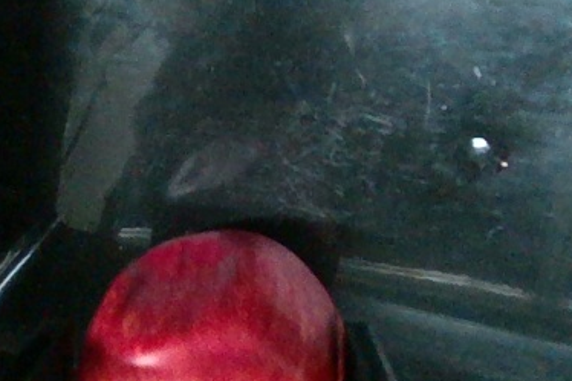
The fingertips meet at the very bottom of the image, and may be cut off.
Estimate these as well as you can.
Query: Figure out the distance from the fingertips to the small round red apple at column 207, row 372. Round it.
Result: about 5 cm
